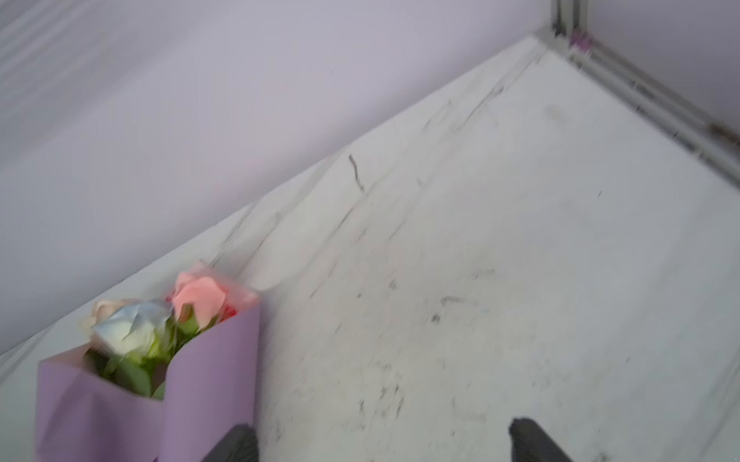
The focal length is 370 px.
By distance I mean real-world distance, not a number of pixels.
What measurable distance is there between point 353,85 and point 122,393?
0.403m

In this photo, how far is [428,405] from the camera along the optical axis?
292mm

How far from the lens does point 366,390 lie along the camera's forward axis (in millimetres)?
319

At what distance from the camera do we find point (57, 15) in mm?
349

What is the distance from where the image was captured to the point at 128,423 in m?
0.342

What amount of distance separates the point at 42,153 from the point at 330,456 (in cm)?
44.5

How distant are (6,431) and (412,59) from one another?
0.694 meters

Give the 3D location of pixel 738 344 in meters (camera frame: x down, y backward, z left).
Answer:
(0.069, -0.233, -0.241)

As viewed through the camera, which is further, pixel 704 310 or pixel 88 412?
pixel 88 412

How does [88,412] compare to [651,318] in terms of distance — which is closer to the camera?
[651,318]

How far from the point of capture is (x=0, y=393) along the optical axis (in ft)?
1.754

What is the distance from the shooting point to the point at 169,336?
0.365m

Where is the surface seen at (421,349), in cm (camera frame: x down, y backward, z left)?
(9.7, -31.8, -4.5)

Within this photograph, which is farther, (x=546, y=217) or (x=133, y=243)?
(x=133, y=243)

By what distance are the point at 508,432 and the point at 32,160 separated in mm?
557

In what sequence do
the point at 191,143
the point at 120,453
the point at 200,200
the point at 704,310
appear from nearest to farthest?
the point at 704,310 → the point at 120,453 → the point at 191,143 → the point at 200,200

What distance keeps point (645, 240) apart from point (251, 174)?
455 mm

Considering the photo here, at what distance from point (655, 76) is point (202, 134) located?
0.536 meters

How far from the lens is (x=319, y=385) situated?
0.339m

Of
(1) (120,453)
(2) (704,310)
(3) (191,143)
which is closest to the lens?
(2) (704,310)

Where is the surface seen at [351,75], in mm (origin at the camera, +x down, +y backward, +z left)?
(-183, -460, 22)

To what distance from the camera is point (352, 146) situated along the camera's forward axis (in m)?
0.495

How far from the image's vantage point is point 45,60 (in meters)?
0.369
